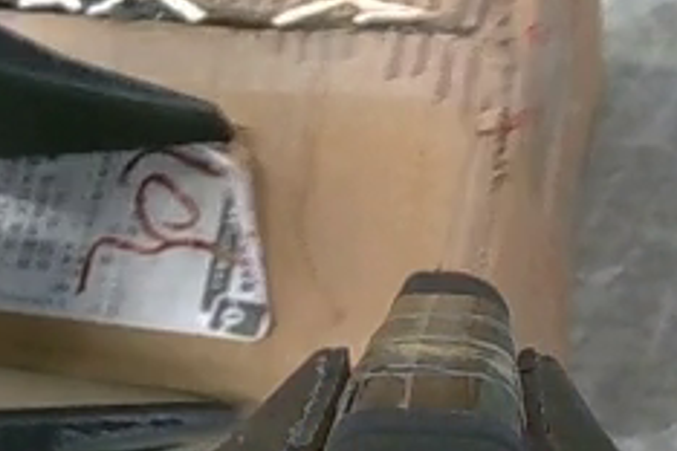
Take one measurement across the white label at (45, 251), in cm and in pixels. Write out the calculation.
True span ≈ 3.9 cm
Edges: (39, 314), (54, 159)
Span in pixels = √((54 - 39)² + (314 - 159)²) = 156 px
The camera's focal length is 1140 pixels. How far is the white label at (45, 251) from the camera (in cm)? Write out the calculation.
Distance = focal length · true span / span in pixels = 1140 · 3.9 / 156 = 28.5 cm
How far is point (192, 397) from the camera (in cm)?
25.6
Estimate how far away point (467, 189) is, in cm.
26.0
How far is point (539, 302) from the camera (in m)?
0.321
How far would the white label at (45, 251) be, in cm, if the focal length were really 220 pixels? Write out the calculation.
Distance = focal length · true span / span in pixels = 220 · 3.9 / 156 = 5.5 cm
